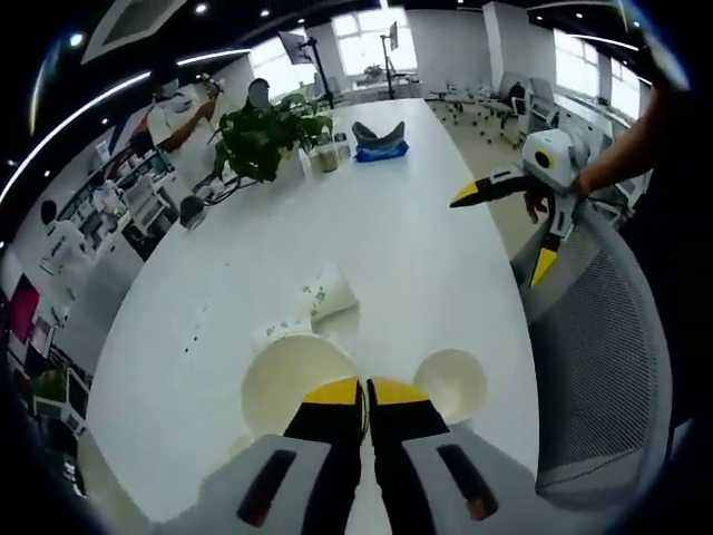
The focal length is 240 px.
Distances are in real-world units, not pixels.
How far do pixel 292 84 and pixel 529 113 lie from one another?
4.156 meters

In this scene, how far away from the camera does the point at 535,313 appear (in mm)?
301

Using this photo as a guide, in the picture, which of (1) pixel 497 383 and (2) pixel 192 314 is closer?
(1) pixel 497 383

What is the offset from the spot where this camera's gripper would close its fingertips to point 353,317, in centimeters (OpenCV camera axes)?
(-1.0, 2.6, 24.0)

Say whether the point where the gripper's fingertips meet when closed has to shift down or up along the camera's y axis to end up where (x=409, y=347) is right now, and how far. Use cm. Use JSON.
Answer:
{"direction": "down", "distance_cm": 6.0}

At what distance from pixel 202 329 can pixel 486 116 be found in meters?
4.565

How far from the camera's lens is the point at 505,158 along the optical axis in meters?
2.158

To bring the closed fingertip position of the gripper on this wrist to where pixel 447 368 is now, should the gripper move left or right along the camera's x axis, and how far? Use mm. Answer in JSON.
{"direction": "right", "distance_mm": 87}

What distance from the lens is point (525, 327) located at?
28.4cm

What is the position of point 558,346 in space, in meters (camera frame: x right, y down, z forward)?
(0.281, 0.111, 0.238)

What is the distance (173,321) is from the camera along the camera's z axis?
44.4cm

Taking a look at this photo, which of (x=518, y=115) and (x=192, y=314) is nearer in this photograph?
(x=192, y=314)

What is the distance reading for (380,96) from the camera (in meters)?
2.630

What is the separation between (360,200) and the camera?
574 millimetres

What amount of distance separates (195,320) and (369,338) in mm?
395

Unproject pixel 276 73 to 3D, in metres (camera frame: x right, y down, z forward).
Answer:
(-1.685, -3.859, 3.287)

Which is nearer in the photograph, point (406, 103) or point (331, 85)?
point (406, 103)

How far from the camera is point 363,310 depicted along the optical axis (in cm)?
36.9

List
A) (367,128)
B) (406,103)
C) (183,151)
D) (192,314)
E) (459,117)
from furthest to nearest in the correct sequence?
(459,117), (406,103), (183,151), (367,128), (192,314)

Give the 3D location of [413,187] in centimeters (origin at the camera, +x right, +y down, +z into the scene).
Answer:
(13.0, -20.1, 56.3)

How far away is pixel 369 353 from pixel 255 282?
28.7cm

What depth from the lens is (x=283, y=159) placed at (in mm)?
656

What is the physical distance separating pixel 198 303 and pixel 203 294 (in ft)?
0.084

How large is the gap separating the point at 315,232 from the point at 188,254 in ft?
1.529

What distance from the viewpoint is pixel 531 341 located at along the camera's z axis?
0.953 ft

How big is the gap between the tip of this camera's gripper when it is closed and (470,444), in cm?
8.0

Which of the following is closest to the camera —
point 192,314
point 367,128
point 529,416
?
point 529,416
